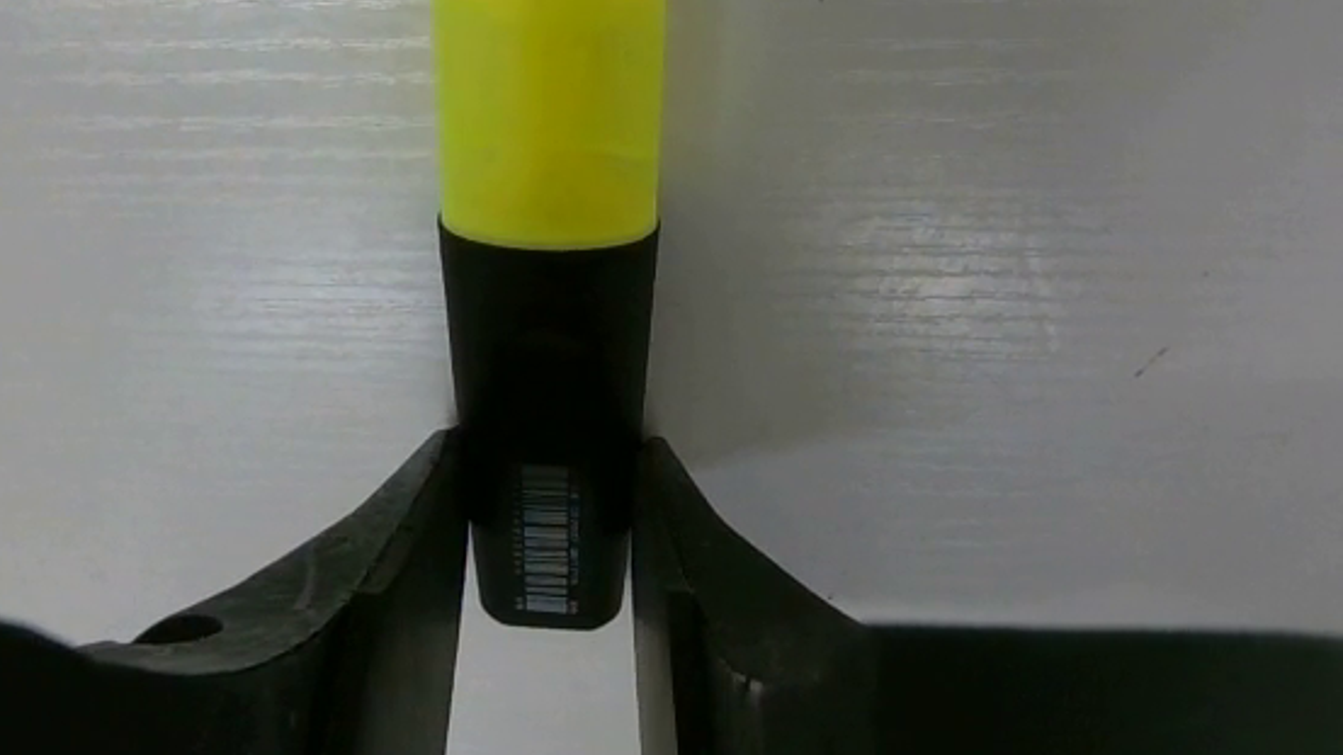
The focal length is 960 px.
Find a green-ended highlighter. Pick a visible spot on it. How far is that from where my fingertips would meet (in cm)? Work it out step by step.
Where the fingertips would meet: pixel (549, 457), depth ≈ 14.9 cm
Green-ended highlighter: pixel (547, 40), depth ≈ 10.1 cm
Forward = object depth - fingertip depth = 10.1 - 14.9 = -4.8 cm
Right of the fingertips ≈ 0.2 cm
Down from the fingertips ≈ -5.0 cm
Total distance = sqrt(forward^2 + right^2 + down^2) = sqrt((-4.8)^2 + 0.2^2 + (-5.0)^2) = 6.9 cm
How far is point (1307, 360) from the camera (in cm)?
13.4
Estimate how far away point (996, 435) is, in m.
0.144
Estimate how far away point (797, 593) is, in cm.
8.6
